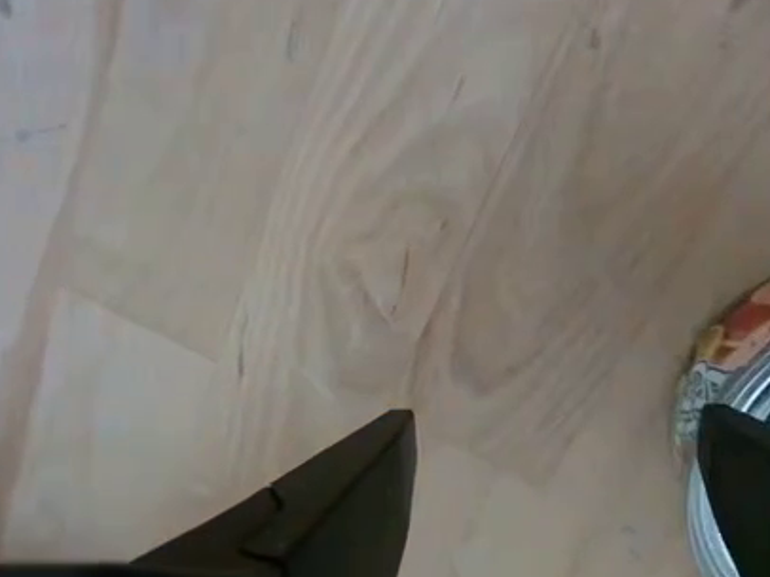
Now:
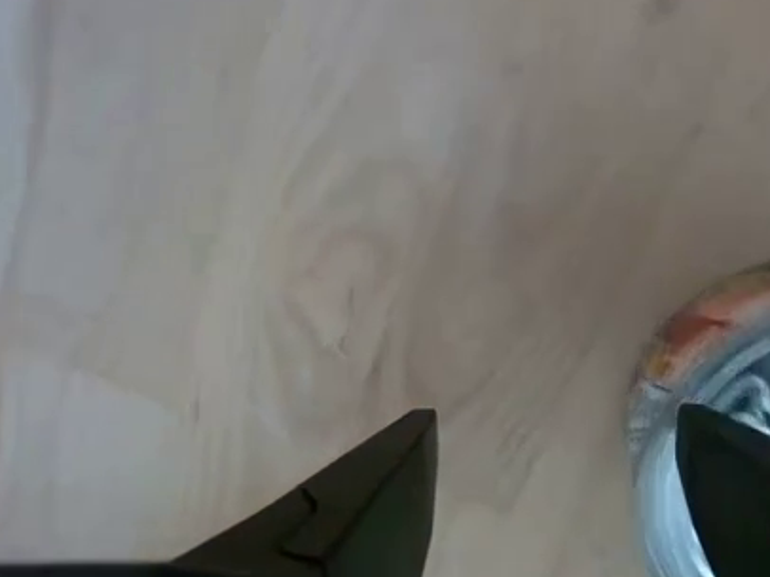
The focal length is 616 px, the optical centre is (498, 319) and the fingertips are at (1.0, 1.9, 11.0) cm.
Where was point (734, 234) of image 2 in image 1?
out of view
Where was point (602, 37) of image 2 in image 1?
[689, 19]
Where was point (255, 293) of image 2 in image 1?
[309, 252]
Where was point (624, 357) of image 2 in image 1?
[678, 340]
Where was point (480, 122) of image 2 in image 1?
[555, 98]
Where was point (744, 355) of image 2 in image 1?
out of view
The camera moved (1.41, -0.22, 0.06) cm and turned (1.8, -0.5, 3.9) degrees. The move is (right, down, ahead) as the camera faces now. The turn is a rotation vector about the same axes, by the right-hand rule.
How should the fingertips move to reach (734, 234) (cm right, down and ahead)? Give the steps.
Same point in image 1: out of view, so can't triangulate
Depth ≈ 13.3 cm
Right of the camera = (x − centre x) × depth / focal length = (734 − 498) × 13.3 / 616 = 5.1 cm
Down from the camera = (y − centre y) × depth / focal length = (234 − 319) × 13.3 / 616 = -1.8 cm
From the fingertips = (right, down, depth) − fingertips = (5.1, -1.8, 13.3) − (1.0, 1.9, 11.0) = (4.1, -3.7, 2.3) cm
Would the fingertips close on that exact spot? no
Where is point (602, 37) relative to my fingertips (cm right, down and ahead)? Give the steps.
Same point in image 1: (689, 19)
Lens distortion: small
Without the rotation = (689, 19) rotated by (-1.8, 0.5, -3.9) degrees = (672, 30)
Parallax in x = 672 − 602 = 70 px
Pixels from centre = 672 − 498 = 174 px
Depth = (focal length × move right − pixels from centre × move ahead) / parallax = (616 × 1.41 − 174 × 0.06) / 70 = (868.56 − 10.44) / 70 = 858.12 / 70 = 12.3 cm
Right of the camera = (x − centre x) × depth / focal length = (602 − 498) × 12.3 / 616 = 2.1 cm
Down from the camera = (y − centre y) × depth / focal length = (37 − 319) × 12.3 / 616 = -5.6 cm
From the fingertips = (right, down, depth) − fingertips = (2.1, -5.6, 12.3) − (1.0, 1.9, 11.0) = (1.1, -7.5, 1.3) cm
Would the fingertips close on that exact spot? no
